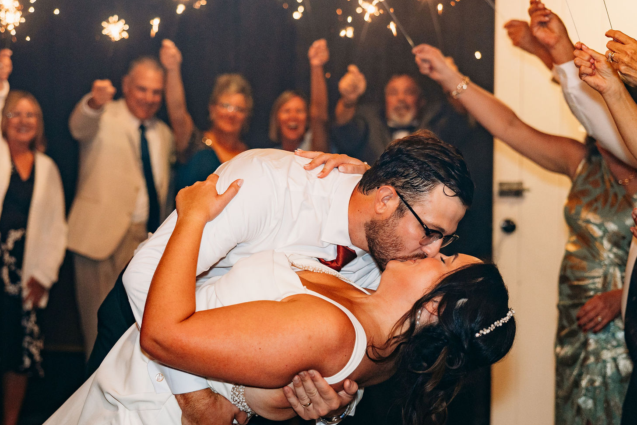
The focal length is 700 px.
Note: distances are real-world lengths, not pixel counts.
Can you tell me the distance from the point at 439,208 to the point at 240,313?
603 millimetres

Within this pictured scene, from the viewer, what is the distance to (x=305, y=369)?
4.47ft

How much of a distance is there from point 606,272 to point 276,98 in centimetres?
166

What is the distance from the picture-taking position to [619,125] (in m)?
1.85

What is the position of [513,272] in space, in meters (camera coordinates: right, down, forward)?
(0.94, 0.29, 3.39)

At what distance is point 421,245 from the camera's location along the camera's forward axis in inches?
66.9

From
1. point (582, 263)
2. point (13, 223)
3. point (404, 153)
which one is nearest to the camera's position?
point (404, 153)

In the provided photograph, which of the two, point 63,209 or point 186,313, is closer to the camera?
point 186,313

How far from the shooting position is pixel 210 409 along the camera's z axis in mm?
1465

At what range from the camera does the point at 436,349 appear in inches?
60.3

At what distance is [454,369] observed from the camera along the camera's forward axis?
61.6 inches

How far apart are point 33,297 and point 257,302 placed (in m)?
2.20

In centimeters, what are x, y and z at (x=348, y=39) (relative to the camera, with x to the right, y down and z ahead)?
(14, -82, 335)

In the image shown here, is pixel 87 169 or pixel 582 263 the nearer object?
pixel 582 263

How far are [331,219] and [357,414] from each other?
1.82m

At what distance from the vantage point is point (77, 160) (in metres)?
3.28

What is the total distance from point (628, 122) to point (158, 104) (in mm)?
2169

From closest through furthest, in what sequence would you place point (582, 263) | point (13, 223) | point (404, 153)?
point (404, 153), point (582, 263), point (13, 223)

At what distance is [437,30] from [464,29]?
13cm

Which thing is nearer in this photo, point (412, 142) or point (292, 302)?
point (292, 302)

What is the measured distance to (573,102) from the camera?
7.51ft

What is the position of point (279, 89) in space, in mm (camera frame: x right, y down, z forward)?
(-190, -591, 3356)

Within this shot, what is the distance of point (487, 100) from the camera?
9.41 ft
